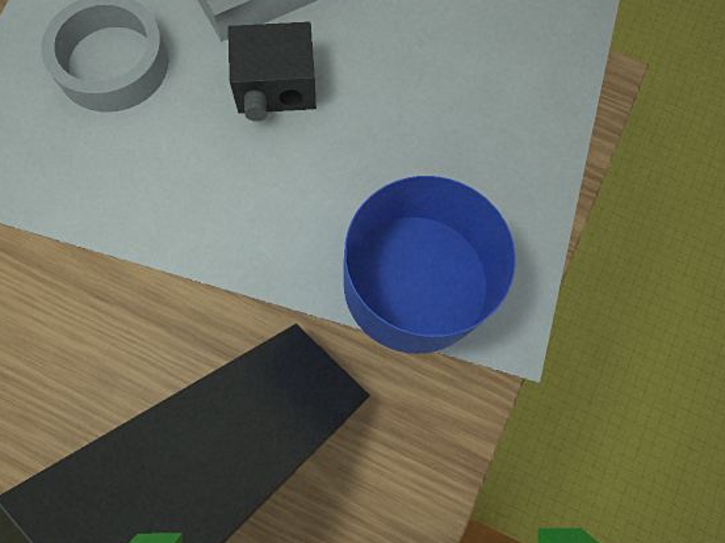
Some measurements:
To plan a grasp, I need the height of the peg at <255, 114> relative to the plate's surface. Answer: 16 mm
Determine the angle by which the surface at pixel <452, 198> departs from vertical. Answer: 0 deg
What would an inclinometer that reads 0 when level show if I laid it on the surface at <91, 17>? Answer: 90 deg
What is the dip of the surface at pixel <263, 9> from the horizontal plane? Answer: 90 deg
